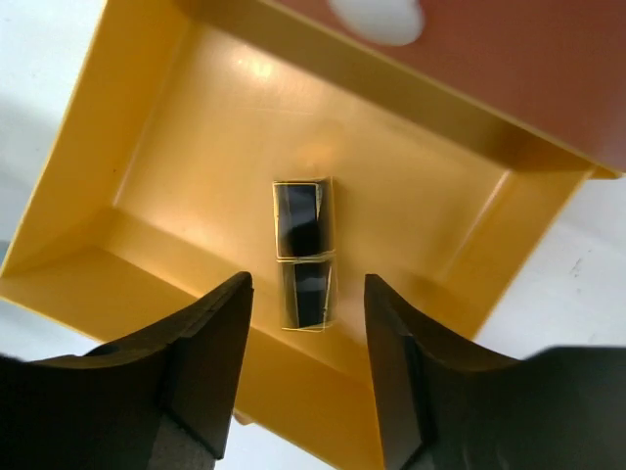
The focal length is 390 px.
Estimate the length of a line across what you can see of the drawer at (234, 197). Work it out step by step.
Real span ≈ 17.8 cm
Edge pixels: (67, 113), (481, 323)
Span in the image = √((481 - 67)² + (323 - 113)²) = 464 px
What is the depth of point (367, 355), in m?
0.216
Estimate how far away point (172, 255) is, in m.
0.210
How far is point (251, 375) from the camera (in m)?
0.179
